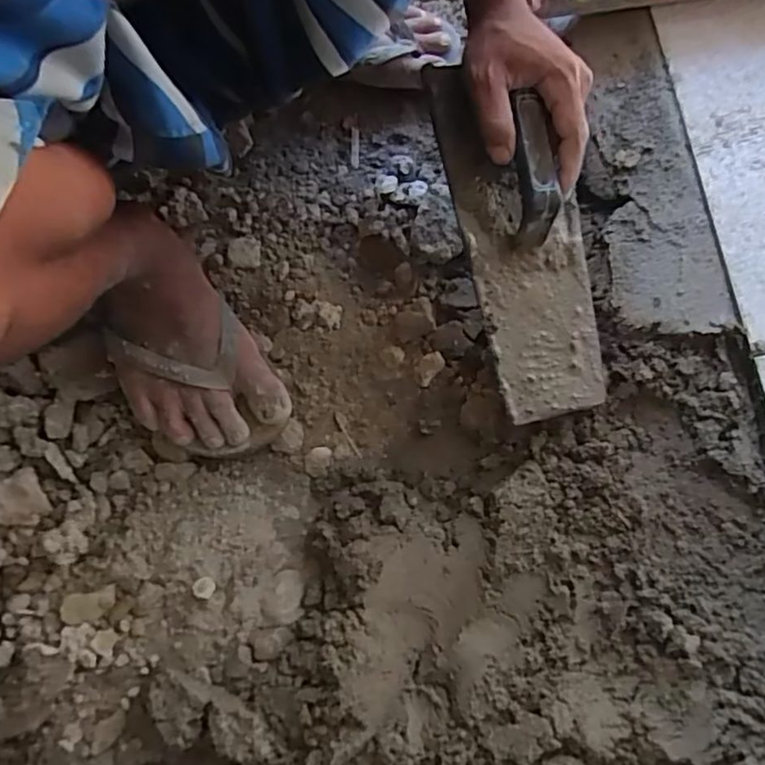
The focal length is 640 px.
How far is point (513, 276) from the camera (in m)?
0.477
